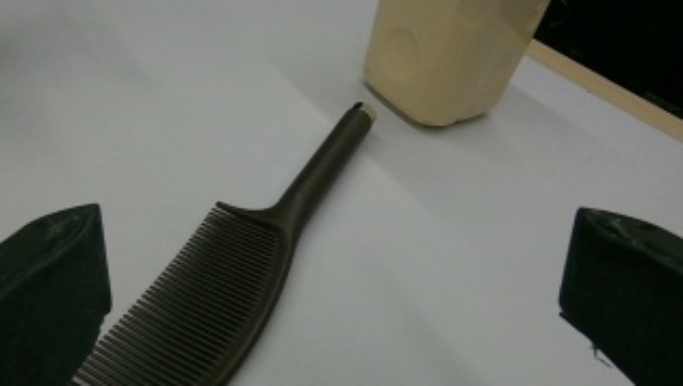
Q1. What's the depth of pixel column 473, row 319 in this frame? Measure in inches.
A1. I'd estimate 8.7 inches.

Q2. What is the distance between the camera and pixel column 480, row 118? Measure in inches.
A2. Roughly 13.9 inches.

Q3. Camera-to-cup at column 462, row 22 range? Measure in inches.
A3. The depth is 10.6 inches.

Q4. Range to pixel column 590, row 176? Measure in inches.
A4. I'd estimate 12.7 inches.

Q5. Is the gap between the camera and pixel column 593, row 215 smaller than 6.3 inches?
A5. yes

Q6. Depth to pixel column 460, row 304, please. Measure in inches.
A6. Somewhere near 8.8 inches.

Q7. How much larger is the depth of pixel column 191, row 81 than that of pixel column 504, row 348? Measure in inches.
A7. The gap is 4.1 inches.

